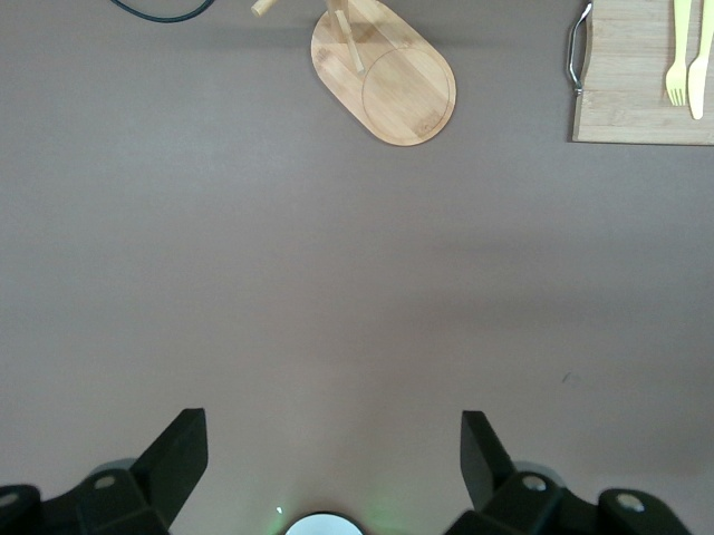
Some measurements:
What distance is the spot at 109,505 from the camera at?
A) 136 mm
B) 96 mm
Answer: B) 96 mm
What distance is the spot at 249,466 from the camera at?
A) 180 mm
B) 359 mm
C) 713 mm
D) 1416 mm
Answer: C) 713 mm
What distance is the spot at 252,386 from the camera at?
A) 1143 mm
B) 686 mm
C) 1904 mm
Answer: B) 686 mm
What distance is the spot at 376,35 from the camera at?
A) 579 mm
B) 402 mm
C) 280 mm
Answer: A) 579 mm
